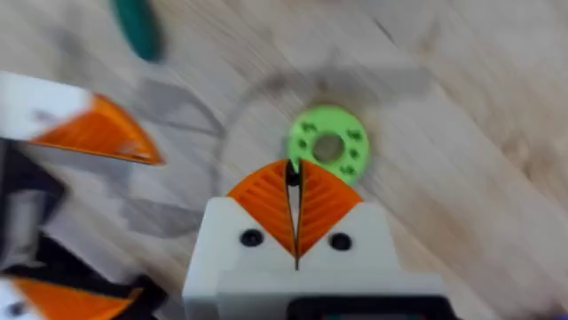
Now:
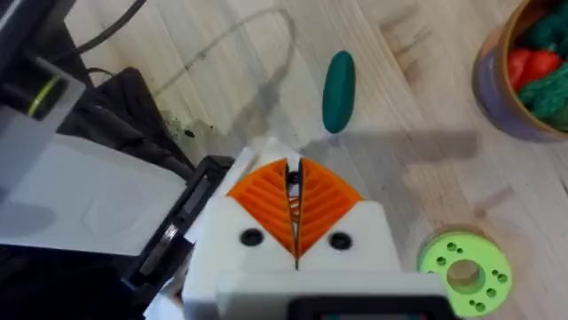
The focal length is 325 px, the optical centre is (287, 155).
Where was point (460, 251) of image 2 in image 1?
[315, 127]
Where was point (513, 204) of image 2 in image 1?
[345, 63]
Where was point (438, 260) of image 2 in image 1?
[300, 143]
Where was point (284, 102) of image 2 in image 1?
[92, 50]
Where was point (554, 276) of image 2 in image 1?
[402, 114]
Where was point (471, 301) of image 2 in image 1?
[341, 168]
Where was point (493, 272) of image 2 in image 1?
[349, 134]
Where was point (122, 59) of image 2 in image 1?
out of view
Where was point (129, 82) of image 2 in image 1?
out of view
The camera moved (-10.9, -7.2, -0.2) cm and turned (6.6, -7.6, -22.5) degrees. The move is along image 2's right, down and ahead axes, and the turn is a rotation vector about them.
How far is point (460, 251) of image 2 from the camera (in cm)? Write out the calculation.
In image 1: (315, 127)
Lens distortion: small
With the camera's turn undone = (315, 127) rotated by (-6.6, 7.6, 22.5) degrees = (360, 185)
Parallax in x = 360 - 460 = -100 px
Pixels from centre = 360 - 287 = 73 px
Depth = (focal length × move right - pixels from centre × move ahead) / parallax = (325 × (-10.9) - 73 × (-0.2)) / (-100) = (-3542.5 - (-14.6)) / (-100) = -3527.9 / (-100) = 35.3 cm
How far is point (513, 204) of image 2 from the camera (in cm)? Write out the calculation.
In image 1: (345, 63)
Lens distortion: small
With the camera's turn undone = (345, 63) rotated by (-6.6, 7.6, 22.5) degrees = (413, 137)
Parallax in x = 413 - 513 = -100 px
Pixels from centre = 413 - 287 = 126 px
Depth = (focal length × move right - pixels from centre × move ahead) / parallax = (325 × (-10.9) - 126 × (-0.2)) / (-100) = (-3542.5 - (-25.2)) / (-100) = -3517.3 / (-100) = 35.2 cm
